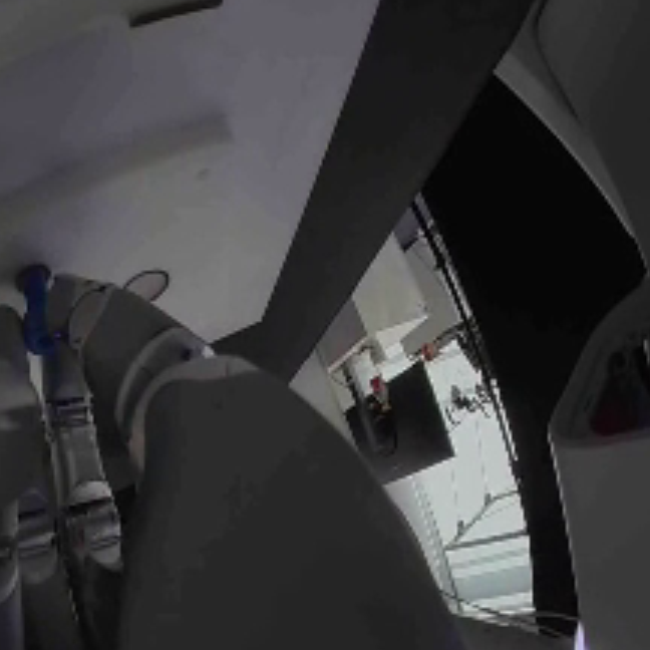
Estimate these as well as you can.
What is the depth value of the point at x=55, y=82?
Approximately 7.6 cm.
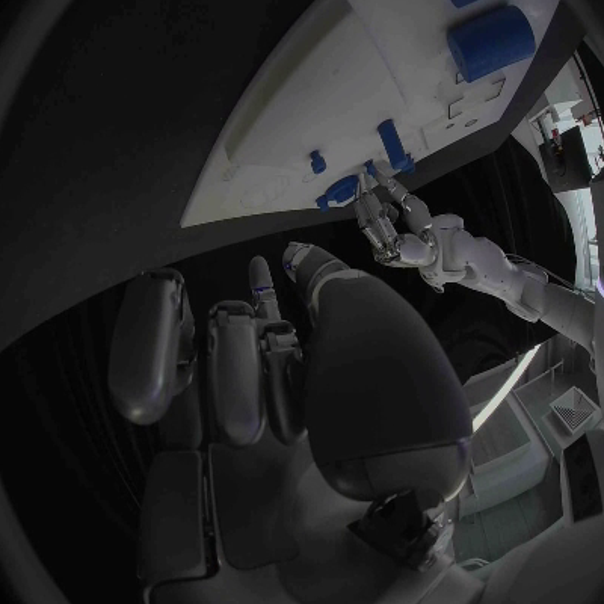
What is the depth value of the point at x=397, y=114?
Approximately 14.0 cm.
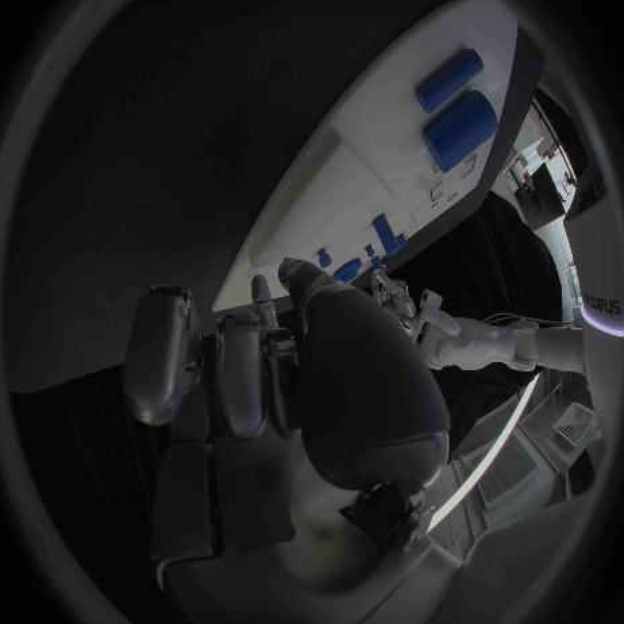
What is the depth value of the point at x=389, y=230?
Approximately 17.9 cm.
